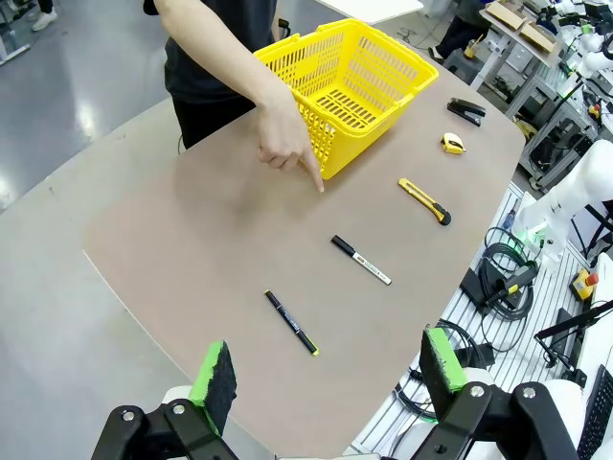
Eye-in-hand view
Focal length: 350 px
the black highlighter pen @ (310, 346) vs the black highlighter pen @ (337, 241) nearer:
The black highlighter pen @ (310, 346)
